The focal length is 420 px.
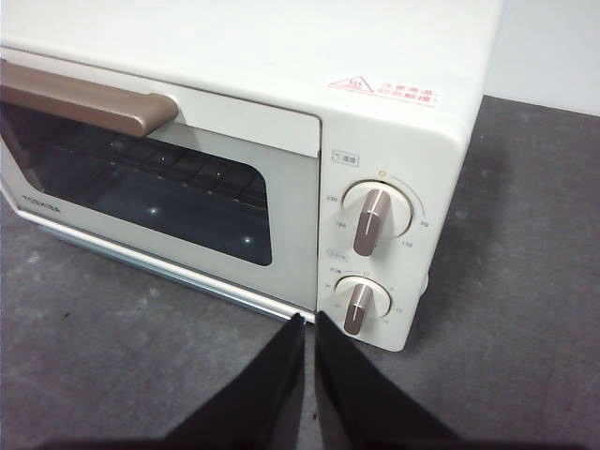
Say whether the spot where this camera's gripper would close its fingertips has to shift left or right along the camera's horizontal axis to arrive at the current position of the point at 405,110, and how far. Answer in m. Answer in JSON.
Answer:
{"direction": "right", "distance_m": 0.041}

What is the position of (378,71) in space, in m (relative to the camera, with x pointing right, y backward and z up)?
(0.034, -0.206, 0.074)

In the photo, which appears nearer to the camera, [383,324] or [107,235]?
[383,324]

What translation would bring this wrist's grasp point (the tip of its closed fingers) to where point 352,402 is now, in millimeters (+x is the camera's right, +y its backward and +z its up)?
(7, 49, -2)

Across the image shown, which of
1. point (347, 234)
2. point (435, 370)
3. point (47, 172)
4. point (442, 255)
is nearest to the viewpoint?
point (347, 234)

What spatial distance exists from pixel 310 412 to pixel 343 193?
0.16m

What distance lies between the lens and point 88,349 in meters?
0.32

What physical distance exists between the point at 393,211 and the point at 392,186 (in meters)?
0.01

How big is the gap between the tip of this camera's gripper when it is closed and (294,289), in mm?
168

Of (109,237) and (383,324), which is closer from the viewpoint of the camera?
(383,324)

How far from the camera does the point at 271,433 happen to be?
7.1 cm

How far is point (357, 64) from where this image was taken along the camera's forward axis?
0.696 feet

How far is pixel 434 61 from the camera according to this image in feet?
0.70

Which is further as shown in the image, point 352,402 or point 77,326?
point 77,326

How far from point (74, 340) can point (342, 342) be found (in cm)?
29.9

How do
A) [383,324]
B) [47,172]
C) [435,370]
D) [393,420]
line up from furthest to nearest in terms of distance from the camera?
[47,172]
[435,370]
[383,324]
[393,420]

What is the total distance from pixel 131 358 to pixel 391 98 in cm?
26.1

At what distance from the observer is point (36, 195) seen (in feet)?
1.17

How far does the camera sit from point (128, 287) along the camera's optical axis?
1.182 feet

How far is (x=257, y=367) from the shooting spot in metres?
0.09

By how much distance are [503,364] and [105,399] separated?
0.28 meters

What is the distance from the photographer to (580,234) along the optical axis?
0.41m

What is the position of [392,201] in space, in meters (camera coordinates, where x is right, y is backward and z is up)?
(0.040, -0.201, 0.011)

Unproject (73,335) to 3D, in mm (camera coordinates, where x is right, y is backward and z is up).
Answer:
(-180, -328, -86)

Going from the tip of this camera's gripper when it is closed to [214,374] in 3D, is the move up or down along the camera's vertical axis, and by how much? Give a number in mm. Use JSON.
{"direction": "down", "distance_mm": 79}

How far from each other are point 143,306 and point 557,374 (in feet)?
1.05

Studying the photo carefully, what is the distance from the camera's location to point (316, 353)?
102 mm
